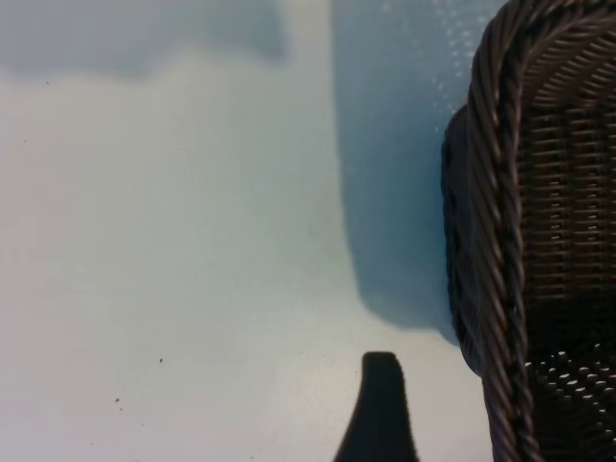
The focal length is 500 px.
pixel (310,309) camera distance (cm): 29.8
estimated 3D distance, pixel (270,412) to pixel (56,321) (cm): 13.0
pixel (310,309)–pixel (449,41) distance (cm): 18.3
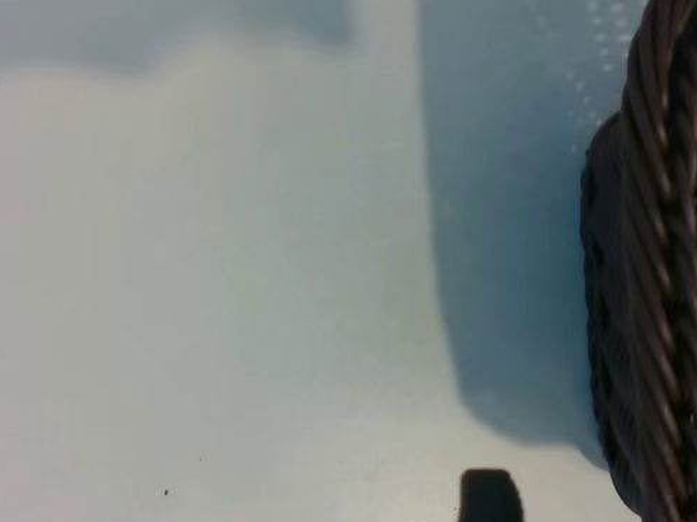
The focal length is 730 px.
pixel (448,3) camera distance (cm): 28.7
estimated 3D distance, pixel (480,289) to pixel (448,3) (cm): 11.4
pixel (469,270)–pixel (516,146) distance (cm): 5.4
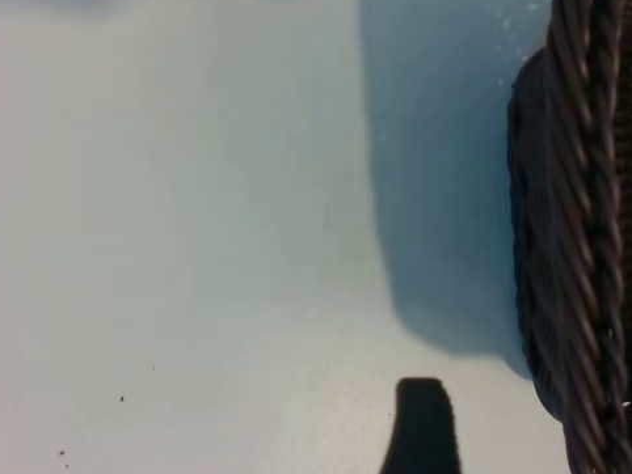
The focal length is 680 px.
pixel (290,206) camera distance (cm): 28.7
estimated 3D distance, pixel (172,325) to pixel (529,231) (cm): 15.5
pixel (290,206)–pixel (521,0) distance (cm): 13.8
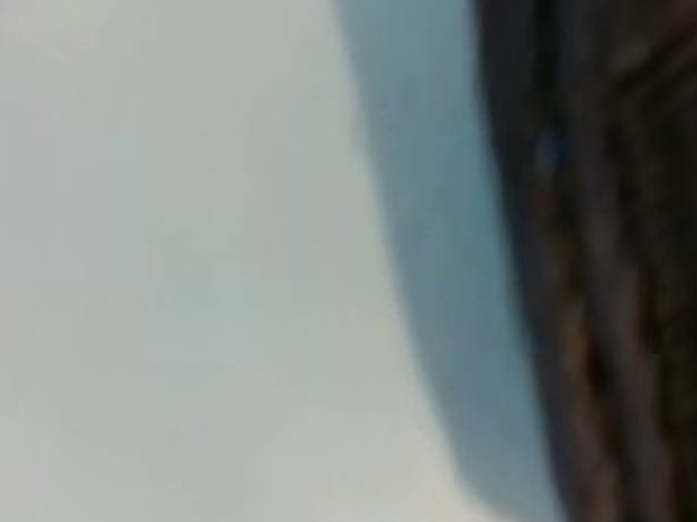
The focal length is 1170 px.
pixel (32,5) camera distance (cm): 27.4
estimated 3D distance, pixel (85,164) to pixel (425,116) (cm): 8.1
pixel (343,500)–pixel (509,423) distance (cm): 4.5
